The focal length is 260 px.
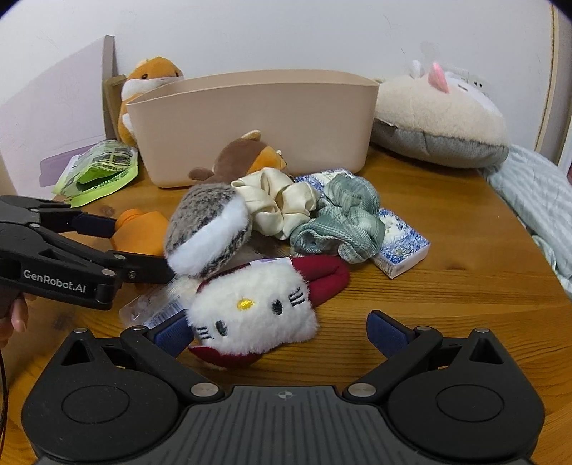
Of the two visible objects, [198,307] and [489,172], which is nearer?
[198,307]

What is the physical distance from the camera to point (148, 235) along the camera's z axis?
0.585ft

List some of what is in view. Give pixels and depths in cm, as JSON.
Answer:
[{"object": "grey-and-white furry plush", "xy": [209, 234], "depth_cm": 12.8}, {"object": "green plaid scrunchie", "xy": [343, 222], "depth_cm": 18.2}, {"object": "blue-patterned tissue pack", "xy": [400, 247], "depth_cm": 19.2}, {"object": "cream scrunchie", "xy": [275, 204], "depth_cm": 19.2}, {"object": "big cream plush", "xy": [440, 122], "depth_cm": 26.6}]

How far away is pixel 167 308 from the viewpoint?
0.525ft

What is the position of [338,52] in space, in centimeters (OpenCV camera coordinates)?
(11.6, -42.4, 44.7)

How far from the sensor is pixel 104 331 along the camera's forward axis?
158 mm

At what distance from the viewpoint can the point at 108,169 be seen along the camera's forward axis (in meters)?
0.33

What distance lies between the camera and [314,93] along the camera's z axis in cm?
22.5

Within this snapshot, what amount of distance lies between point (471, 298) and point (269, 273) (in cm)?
16.5

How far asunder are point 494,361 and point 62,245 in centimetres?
20.1

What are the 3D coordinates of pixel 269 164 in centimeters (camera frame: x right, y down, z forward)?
(-1.3, -7.6, 22.5)

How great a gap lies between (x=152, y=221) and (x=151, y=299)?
6.2 cm

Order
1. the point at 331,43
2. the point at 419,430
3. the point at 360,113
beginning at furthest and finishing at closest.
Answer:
the point at 331,43, the point at 360,113, the point at 419,430

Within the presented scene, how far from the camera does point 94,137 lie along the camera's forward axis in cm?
50.9

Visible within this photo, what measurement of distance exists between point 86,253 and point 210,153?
187 mm

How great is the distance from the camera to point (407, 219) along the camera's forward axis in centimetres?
25.0

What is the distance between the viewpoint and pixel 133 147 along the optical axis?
1.359 ft

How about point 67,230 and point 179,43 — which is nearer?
point 67,230
